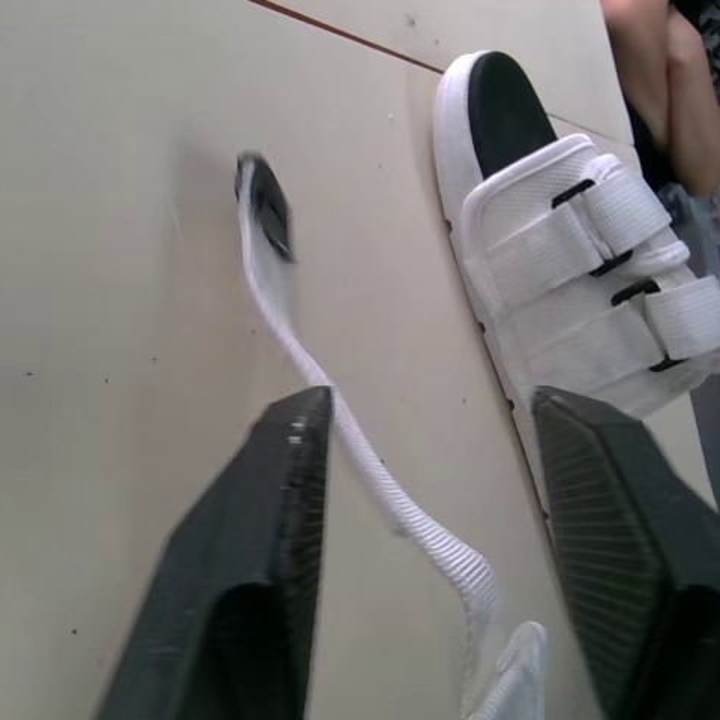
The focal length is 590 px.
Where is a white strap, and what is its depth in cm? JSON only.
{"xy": [692, 318], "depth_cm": 20.4}
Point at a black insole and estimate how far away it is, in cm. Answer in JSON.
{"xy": [512, 128], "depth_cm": 24.4}
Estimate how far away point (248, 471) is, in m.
0.07
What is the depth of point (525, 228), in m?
0.21
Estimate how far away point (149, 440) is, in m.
0.12
